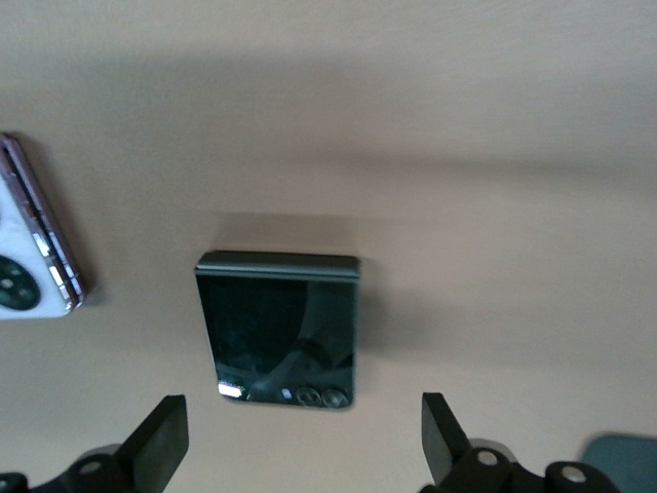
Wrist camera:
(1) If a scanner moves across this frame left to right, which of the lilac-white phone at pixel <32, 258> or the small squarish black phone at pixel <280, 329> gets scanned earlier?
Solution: the lilac-white phone
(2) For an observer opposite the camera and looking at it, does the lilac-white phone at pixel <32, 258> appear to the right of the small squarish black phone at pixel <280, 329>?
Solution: yes
